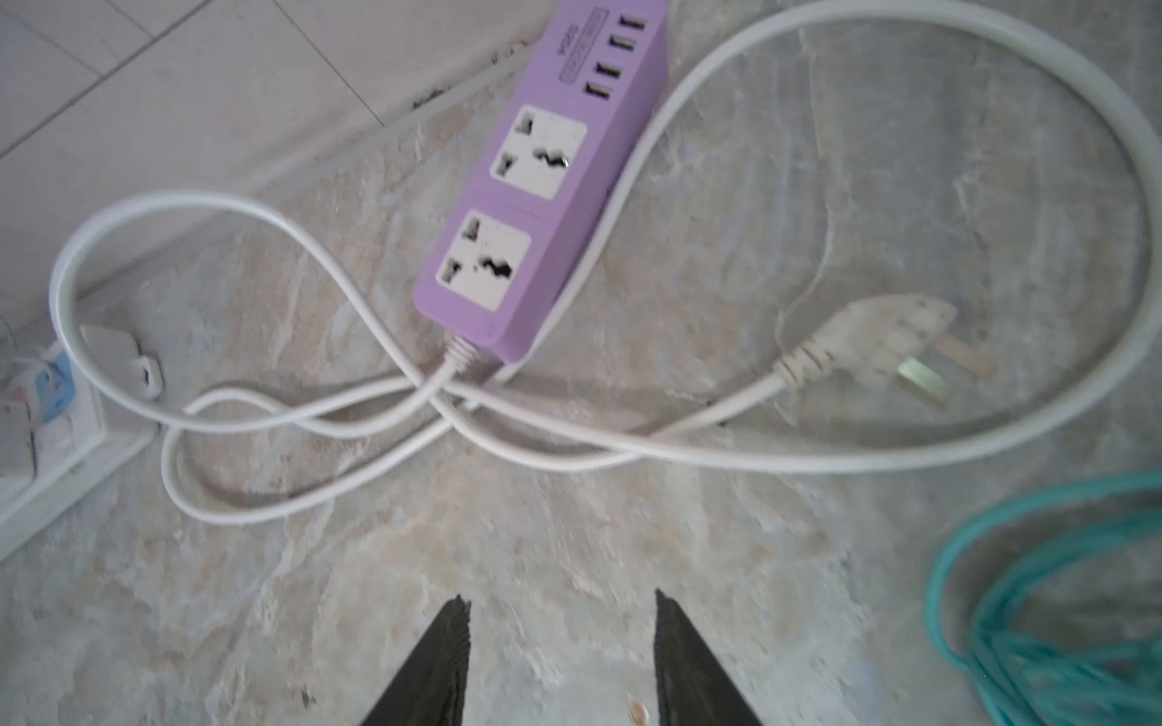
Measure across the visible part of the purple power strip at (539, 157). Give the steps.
Actual span: about 5.8 cm
Edge pixels: (493, 134), (608, 192)
Apparent span = sqrt((608 - 493)^2 + (192 - 134)^2) = 129 px
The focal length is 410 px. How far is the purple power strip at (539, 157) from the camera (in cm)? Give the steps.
Depth = focal length * actual span / apparent span = 410 * 5.8 / 129 = 18.4 cm
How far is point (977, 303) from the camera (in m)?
0.156
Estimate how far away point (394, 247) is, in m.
0.234
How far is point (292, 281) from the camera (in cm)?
25.2
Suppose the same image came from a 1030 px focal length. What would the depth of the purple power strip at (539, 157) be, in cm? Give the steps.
Depth = focal length * actual span / apparent span = 1030 * 5.8 / 129 = 46.3 cm
